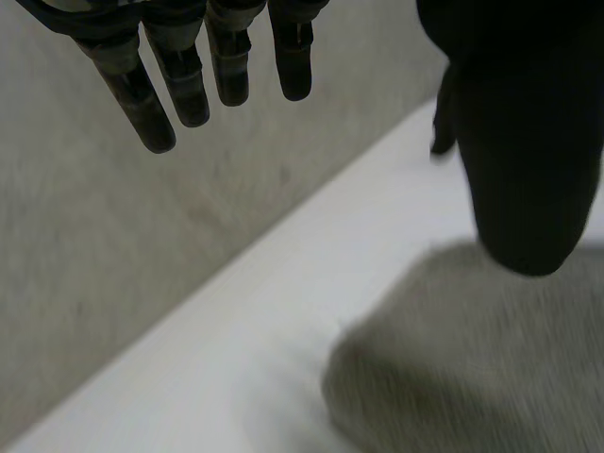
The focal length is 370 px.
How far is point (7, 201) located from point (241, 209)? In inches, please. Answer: 13.8 in
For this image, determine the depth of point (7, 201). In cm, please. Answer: 51.8 cm
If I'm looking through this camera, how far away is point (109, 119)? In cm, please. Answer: 57.7 cm
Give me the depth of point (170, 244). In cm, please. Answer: 63.6 cm
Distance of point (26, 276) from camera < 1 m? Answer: yes
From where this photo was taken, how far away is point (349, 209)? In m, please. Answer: 0.593 m
